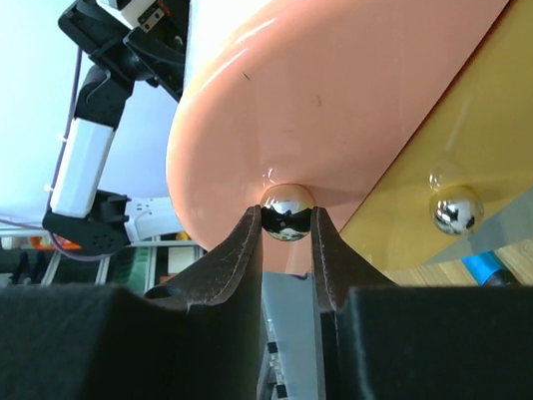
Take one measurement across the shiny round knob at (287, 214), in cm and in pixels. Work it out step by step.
Real size ≈ 2.1 cm
Edge pixels: (287, 185), (287, 240)
Size in pixels = 240 − 185 = 55 px
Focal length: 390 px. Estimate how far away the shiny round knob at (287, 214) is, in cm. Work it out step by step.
Distance from the camera = focal length × real size ÷ size in pixels = 390 × 2.1 ÷ 55 = 14.9 cm
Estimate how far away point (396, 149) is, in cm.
15.2
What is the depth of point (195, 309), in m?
0.049
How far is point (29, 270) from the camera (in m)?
2.265
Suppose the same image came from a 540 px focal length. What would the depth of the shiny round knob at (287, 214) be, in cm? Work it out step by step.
Distance from the camera = focal length × real size ÷ size in pixels = 540 × 2.1 ÷ 55 = 20.6 cm
